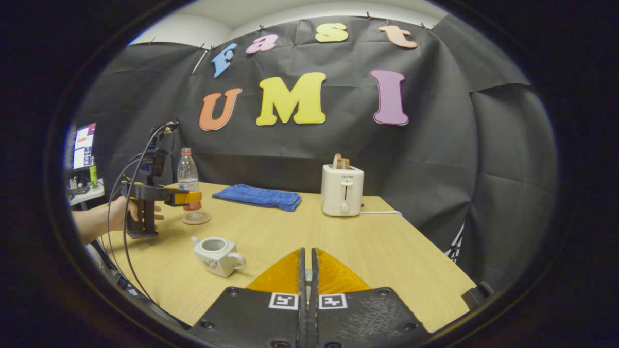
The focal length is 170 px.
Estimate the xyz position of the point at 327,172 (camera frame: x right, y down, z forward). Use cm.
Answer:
(5.9, -0.7, 52.8)

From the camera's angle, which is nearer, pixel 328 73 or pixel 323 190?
pixel 323 190

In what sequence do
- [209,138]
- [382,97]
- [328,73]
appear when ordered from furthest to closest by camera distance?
[209,138] → [328,73] → [382,97]

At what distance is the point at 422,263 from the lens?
227 millimetres

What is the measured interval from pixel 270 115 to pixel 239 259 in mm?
756

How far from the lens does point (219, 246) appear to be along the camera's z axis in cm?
22.5

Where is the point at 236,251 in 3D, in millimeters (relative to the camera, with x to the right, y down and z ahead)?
(-123, 146, 224)

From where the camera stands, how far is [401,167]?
0.649 metres

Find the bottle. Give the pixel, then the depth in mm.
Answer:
(188,179), 362 mm

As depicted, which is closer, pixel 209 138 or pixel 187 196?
pixel 187 196

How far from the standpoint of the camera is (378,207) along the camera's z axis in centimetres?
59.7

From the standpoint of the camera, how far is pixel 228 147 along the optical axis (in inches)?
32.43

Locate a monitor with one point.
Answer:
(83, 145)

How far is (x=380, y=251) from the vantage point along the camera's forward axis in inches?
11.78

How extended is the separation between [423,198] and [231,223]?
0.764 metres

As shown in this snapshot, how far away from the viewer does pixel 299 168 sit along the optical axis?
76.4cm

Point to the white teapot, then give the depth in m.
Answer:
(215, 255), 0.185 m

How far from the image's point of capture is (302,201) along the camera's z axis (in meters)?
0.681

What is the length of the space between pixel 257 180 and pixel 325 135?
1.382ft

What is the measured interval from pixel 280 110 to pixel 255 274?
0.775 metres
